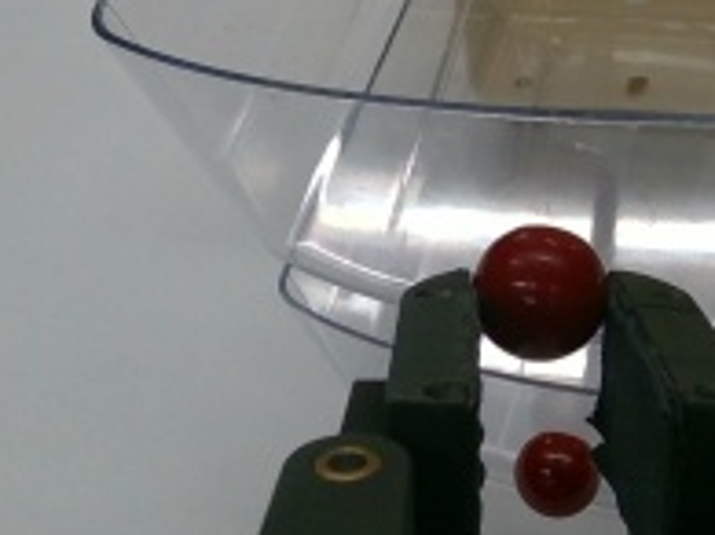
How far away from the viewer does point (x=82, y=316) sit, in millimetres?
About 271 millimetres from the camera.

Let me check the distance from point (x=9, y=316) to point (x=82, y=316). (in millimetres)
They're about 27 millimetres apart.

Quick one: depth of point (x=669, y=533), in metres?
About 0.073 metres from the camera.

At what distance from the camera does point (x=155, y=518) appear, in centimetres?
About 21.2 centimetres from the camera.

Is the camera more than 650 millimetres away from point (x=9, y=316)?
no

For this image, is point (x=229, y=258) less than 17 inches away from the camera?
yes

